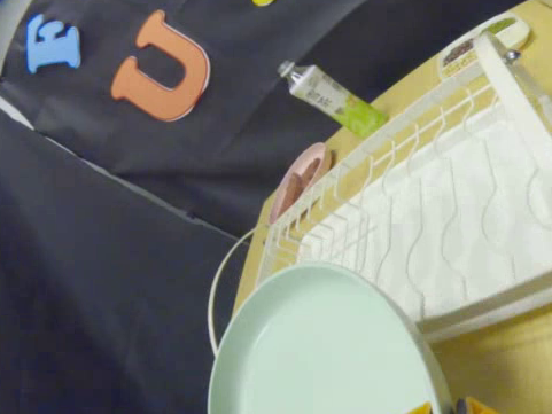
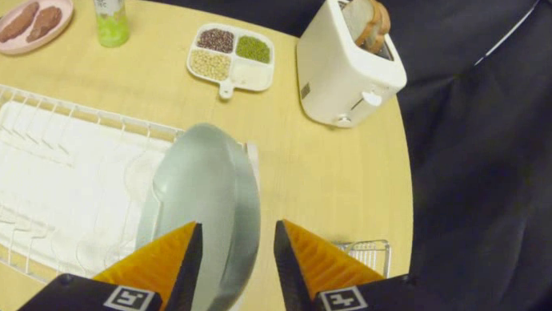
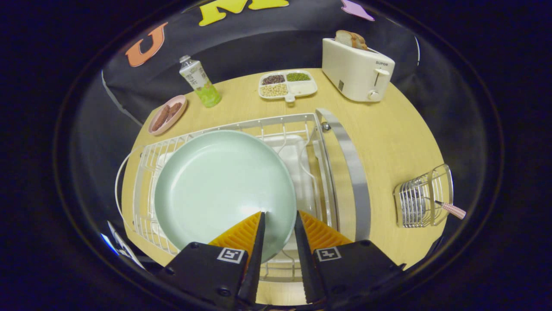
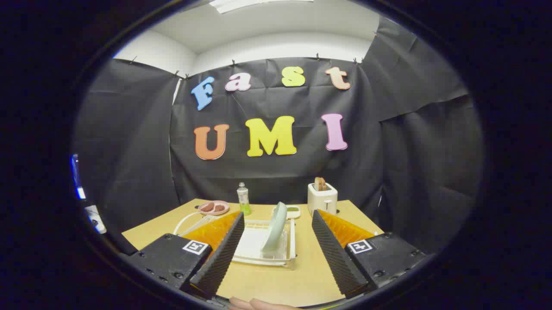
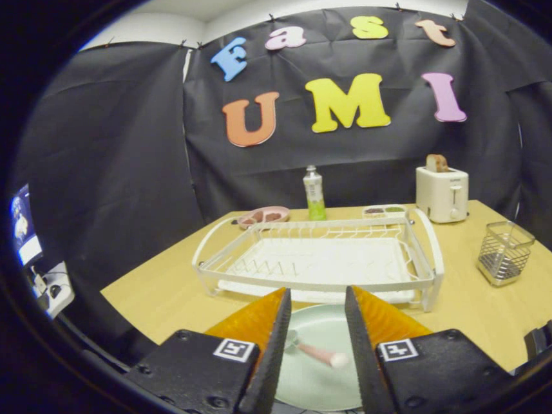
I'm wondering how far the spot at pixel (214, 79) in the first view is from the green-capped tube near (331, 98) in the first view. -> Best guess: 17.0 inches.
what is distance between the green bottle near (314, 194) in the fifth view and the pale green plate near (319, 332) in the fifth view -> The distance is about 20.1 inches.
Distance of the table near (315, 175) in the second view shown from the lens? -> Estimated at 17.6 inches.
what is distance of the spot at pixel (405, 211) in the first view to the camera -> Approximately 14.7 inches.
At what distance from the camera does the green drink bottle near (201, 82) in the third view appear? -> It's about 10.9 inches away.
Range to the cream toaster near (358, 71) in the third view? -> The camera is 8.2 inches from the cream toaster near (358, 71) in the third view.
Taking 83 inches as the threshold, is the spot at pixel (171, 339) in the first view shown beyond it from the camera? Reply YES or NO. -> NO
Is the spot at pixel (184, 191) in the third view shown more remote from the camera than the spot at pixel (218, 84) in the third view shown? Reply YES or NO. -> NO
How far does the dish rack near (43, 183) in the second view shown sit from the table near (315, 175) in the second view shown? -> It's about 17.3 inches.
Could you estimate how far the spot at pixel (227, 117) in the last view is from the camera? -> 38.4 inches or so.
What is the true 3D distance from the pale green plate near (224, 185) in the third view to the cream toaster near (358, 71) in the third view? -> About 14.5 inches.
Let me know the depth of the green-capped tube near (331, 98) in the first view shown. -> Somewhere near 22.3 inches.
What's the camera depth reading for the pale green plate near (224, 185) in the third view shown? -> It's 7.3 inches away.
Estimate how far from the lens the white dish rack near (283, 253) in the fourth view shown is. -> Depth: 14.5 inches.
